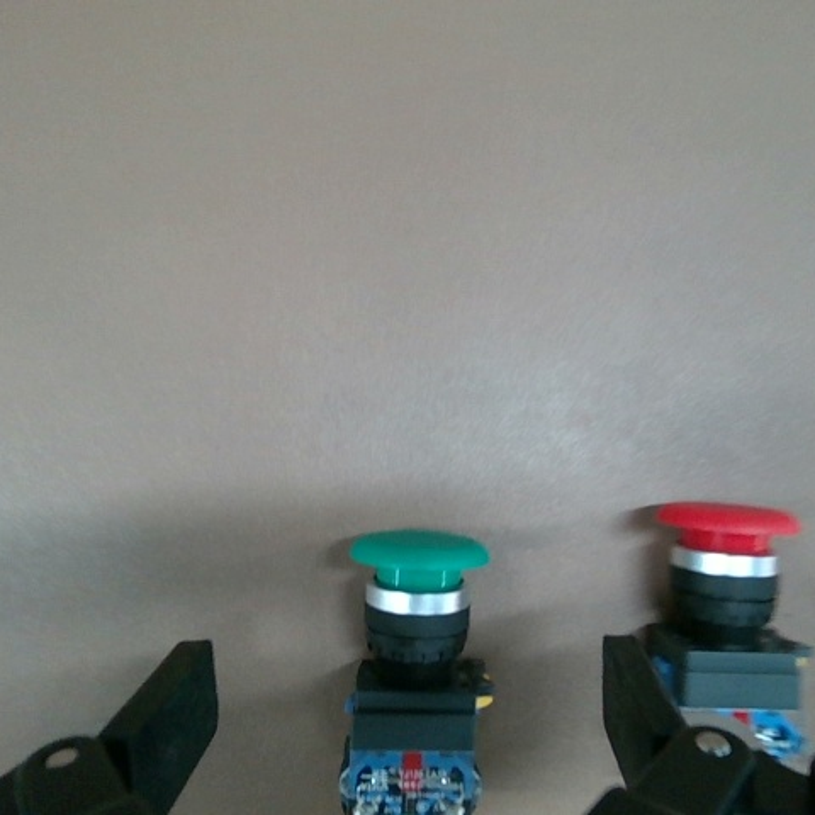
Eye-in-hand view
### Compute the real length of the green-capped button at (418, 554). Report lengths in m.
Estimated 0.035 m.

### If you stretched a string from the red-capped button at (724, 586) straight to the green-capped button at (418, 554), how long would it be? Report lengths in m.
Roughly 0.084 m in a straight line.

